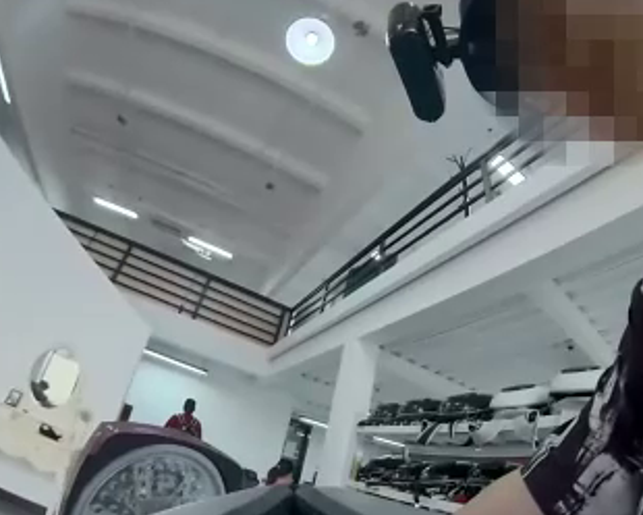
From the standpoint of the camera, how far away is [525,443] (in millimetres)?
1155

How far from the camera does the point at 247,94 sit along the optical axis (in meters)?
5.29

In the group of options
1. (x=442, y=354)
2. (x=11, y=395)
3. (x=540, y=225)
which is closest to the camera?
(x=540, y=225)

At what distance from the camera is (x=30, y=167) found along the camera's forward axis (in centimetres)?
514.5

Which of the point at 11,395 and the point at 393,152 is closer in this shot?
the point at 11,395

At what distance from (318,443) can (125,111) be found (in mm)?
7884

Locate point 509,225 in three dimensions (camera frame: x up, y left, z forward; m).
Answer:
(0.227, -1.118, 1.807)

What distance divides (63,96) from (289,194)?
16.990ft

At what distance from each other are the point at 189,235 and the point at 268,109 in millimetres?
4155

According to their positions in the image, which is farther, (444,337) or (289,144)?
(289,144)

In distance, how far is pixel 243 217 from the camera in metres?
7.46

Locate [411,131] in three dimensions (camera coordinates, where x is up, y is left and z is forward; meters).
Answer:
(1.803, -1.279, 4.481)

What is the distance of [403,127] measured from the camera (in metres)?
4.68

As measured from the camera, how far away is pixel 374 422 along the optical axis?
216.0cm

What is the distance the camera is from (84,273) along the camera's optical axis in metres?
2.68

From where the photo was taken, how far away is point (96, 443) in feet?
0.84

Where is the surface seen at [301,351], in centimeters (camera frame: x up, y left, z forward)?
(-116.9, 23.5, 378.0)

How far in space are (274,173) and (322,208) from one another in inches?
48.00

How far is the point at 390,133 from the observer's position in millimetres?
4912

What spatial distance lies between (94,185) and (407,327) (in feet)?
27.79

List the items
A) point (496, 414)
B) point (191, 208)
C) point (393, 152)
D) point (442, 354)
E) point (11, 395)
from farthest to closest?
point (191, 208)
point (393, 152)
point (442, 354)
point (11, 395)
point (496, 414)

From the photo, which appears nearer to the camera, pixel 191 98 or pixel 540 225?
pixel 540 225

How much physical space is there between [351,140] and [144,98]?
12.785 ft
